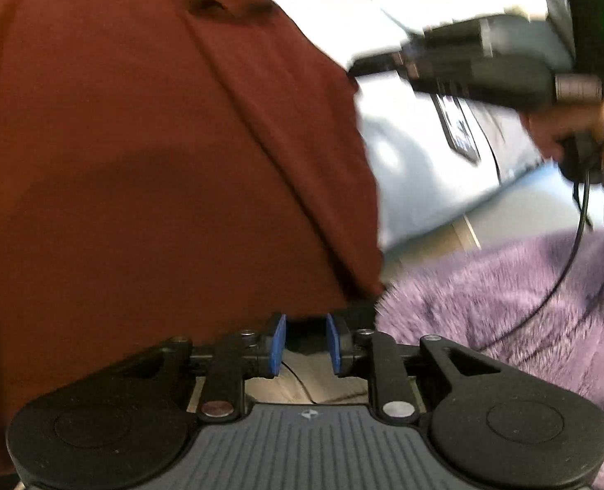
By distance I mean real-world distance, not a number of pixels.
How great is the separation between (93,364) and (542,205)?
129.0cm

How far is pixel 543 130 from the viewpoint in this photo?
0.139 meters

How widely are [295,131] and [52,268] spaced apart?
0.554 feet

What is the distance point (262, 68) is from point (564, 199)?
1171 millimetres

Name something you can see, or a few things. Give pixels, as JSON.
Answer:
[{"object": "cable", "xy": [573, 252]}]

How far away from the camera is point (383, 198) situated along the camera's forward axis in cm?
24.6

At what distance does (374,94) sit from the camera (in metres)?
0.296

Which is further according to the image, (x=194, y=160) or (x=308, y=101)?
(x=308, y=101)

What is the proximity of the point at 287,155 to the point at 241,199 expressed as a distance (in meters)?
0.044

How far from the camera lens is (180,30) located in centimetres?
18.6

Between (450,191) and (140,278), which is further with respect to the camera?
(450,191)

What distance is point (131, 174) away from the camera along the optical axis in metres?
0.140

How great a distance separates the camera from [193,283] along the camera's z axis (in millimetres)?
144

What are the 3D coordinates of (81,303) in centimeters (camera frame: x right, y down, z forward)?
(-10.0, 2.6, 11.2)

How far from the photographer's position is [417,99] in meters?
0.347

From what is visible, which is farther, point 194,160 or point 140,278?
point 194,160

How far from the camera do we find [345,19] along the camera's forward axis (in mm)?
341

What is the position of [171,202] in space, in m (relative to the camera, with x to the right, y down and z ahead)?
(-0.068, -0.022, 0.148)
